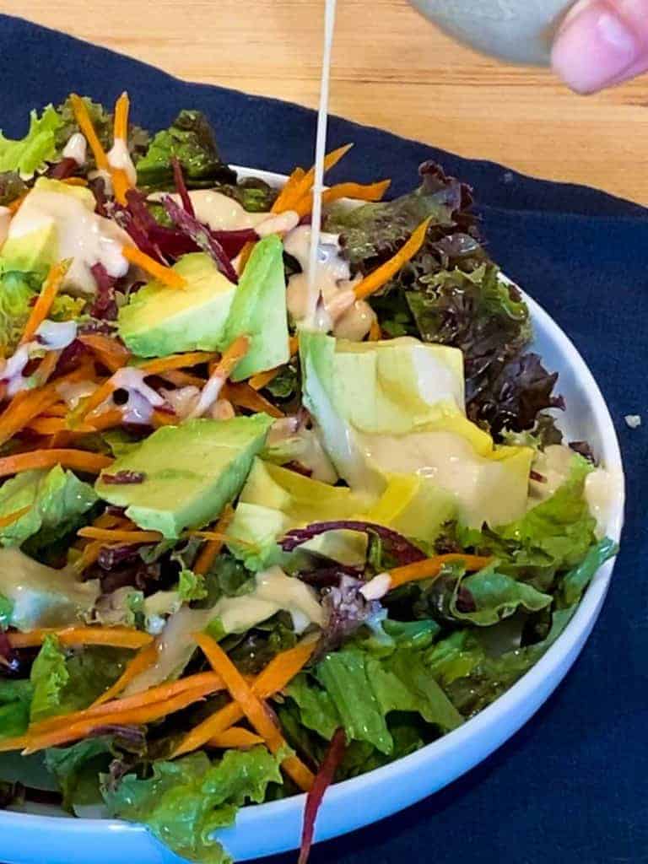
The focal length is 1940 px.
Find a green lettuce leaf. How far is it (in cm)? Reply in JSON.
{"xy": [369, 693], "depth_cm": 53.2}
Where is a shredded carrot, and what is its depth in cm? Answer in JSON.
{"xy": [136, 699], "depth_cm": 51.4}
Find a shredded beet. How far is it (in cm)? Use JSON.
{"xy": [365, 528], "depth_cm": 54.7}
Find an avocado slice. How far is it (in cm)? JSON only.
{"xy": [408, 424], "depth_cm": 59.6}
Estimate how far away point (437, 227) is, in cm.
65.4
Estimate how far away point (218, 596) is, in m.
0.545
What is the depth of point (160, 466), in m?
0.557
